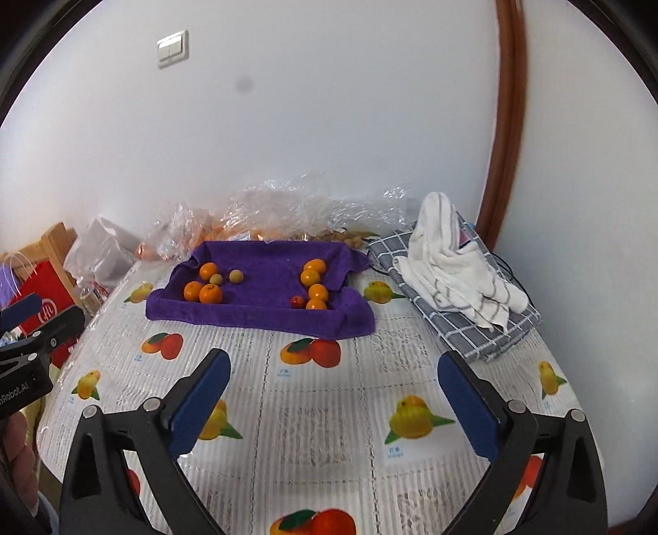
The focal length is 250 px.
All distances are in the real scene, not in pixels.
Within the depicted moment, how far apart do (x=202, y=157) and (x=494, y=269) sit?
27.62 inches

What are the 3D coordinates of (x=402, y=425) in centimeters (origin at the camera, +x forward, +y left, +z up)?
(25.2, -7.9, -16.8)

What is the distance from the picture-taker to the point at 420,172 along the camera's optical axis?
0.557 m

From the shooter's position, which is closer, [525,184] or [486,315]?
[486,315]

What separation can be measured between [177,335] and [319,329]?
237mm

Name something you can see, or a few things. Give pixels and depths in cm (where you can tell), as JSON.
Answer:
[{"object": "purple towel", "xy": [263, 304]}, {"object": "white towel", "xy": [452, 263], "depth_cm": 37.2}, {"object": "small red fruit", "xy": [296, 302], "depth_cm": 39.8}, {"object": "grey checked cloth", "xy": [473, 341], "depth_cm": 31.5}]

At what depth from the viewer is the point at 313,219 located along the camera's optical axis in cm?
54.1

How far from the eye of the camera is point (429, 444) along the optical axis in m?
0.227

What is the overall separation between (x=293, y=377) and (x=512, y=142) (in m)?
0.707

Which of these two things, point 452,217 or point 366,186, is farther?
point 366,186

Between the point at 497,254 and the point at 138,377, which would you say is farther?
the point at 497,254

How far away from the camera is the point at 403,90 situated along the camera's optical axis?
0.444 meters

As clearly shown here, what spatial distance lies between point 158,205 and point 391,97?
676mm

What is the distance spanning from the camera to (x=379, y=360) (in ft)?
1.081

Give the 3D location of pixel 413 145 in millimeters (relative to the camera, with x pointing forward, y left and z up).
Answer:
(519, -188, 320)

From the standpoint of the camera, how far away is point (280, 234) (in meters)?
0.539

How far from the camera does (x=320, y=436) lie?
0.796ft

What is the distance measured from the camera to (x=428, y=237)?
0.424 metres
